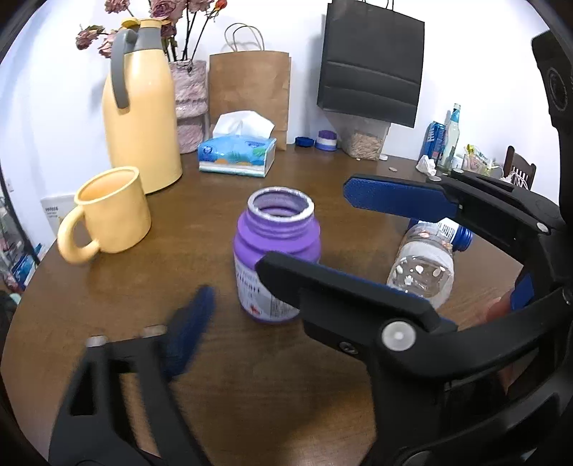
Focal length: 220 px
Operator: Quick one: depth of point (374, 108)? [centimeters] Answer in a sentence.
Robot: It's 45.6cm away.
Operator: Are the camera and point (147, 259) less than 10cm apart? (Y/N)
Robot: N
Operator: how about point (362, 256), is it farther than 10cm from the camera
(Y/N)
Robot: Y
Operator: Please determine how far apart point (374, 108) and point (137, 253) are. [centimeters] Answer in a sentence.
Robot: They're about 56.5cm apart.
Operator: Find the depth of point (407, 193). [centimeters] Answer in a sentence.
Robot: That's 9.4cm.
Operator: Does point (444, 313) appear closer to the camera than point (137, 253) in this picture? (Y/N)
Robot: Y
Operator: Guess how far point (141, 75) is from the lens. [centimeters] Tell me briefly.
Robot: Around 21.9cm.
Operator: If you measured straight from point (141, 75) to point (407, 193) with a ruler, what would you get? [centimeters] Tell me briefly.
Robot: ~37.0cm
